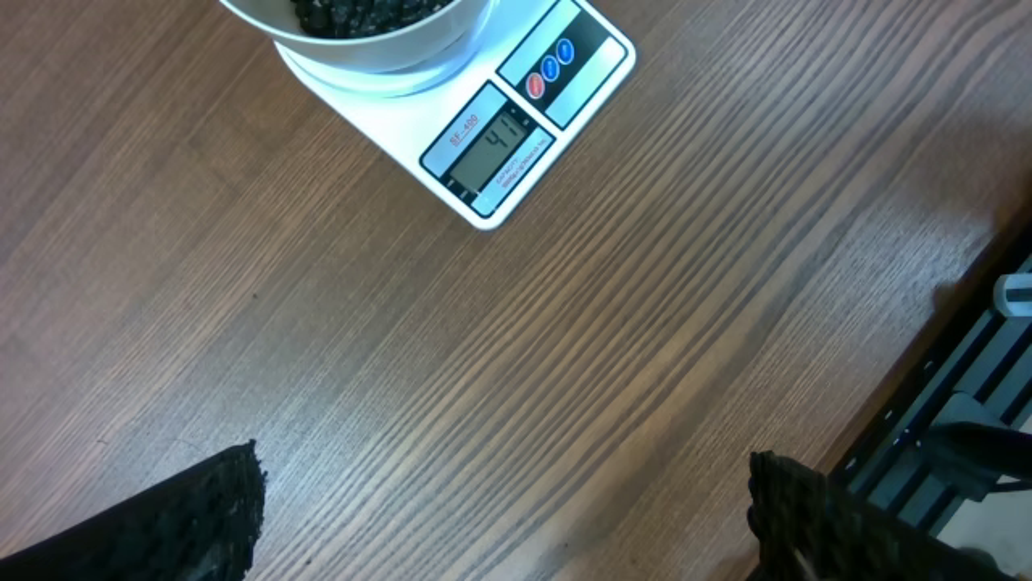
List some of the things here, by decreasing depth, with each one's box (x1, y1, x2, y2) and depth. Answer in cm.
1. black slatted rack: [830, 228, 1032, 536]; 32.0 cm
2. white digital kitchen scale: [277, 0, 635, 231]; 31.8 cm
3. white bowl: [219, 0, 490, 73]; 25.4 cm

